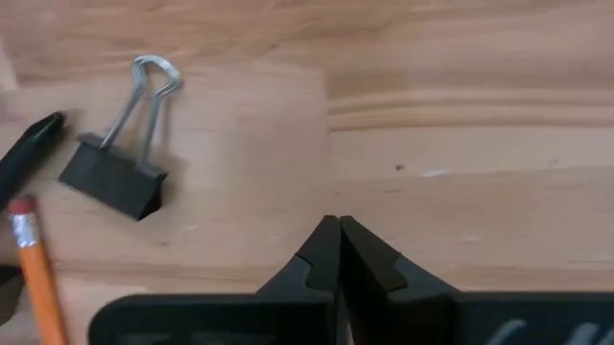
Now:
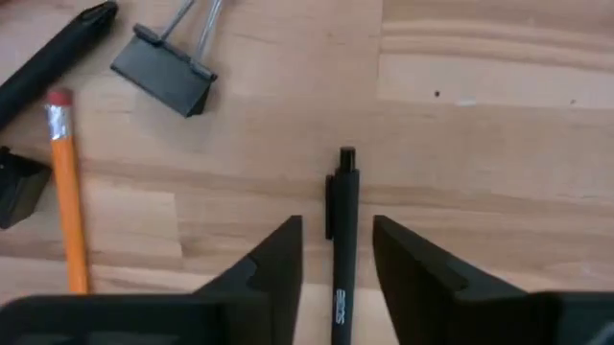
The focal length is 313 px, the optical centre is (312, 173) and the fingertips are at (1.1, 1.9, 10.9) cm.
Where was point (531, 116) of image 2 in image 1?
[510, 180]
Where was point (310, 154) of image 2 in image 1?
[272, 241]
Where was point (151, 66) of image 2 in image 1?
[98, 173]
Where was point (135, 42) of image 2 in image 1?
[81, 151]
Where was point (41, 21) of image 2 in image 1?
out of view
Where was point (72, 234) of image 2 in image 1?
[50, 330]
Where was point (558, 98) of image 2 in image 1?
[537, 159]
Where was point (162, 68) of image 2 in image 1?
[110, 173]
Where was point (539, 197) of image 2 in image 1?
[535, 266]
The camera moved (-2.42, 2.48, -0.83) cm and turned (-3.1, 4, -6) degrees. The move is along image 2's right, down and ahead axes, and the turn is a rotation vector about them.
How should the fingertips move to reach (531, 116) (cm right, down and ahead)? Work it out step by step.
Match in image 1: (510, 180)
Lens distortion: small
Corrected for the turn = (510, 180) rotated by (3.1, -4, 6) degrees = (480, 182)
Shift in y = 182 − 116 = 66 px
Pixels from centre = 182 − 173 = 9 px
Depth = (focal length × move down − pixels from centre × move ahead) ÷ shift = (313 × 2.48 − 9 × (-0.83)) ÷ 66 = (776.24 − (-7.47)) ÷ 66 = 783.71 ÷ 66 = 11.9 cm
Right of the camera = (x − centre x) × depth ÷ focal length = (531 − 312) × 11.9 ÷ 313 = 8.3 cm
Down from the camera = (y − centre y) × depth ÷ focal length = (116 − 173) × 11.9 ÷ 313 = -2.2 cm
Offset = (right, down, depth) − fingertips = (8.3, -2.2, 11.9) − (1.1, 1.9, 10.9) = (7.2, -4.1, 1.0) cm
Would the fingertips close on that exact spot? no
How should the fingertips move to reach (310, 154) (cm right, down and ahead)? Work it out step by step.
Match in image 1: (272, 241)
Lens distortion: small
Corrected for the turn = (272, 241) rotated by (3.1, -4, 6) degrees = (244, 219)
Shift in x = 244 − 310 = -66 px
Pixels from centre = 244 − 312 = -68 px
Depth = (focal length × move right − pixels from centre × move ahead) ÷ shift = (313 × (-2.42) − (-68) × (-0.83)) ÷ (-66) = (-757.46 − 56.44) ÷ (-66) = -813.9 ÷ (-66) = 12.3 cm
Right of the camera = (x − centre x) × depth ÷ focal length = (310 − 312) × 12.3 ÷ 313 = -0.1 cm
Down from the camera = (y − centre y) × depth ÷ focal length = (154 − 173) × 12.3 ÷ 313 = -0.7 cm
Offset = (right, down, depth) − fingertips = (-0.1, -0.7, 12.3) − (1.1, 1.9, 10.9) = (-1.2, -2.6, 1.4) cm
Would the fingertips close on that exact spot? no
